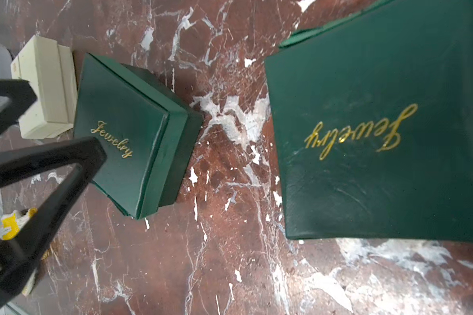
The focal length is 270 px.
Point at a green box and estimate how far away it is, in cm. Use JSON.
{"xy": [146, 127], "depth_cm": 18.4}
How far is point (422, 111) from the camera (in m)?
0.094
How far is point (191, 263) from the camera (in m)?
0.231
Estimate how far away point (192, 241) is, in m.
0.228
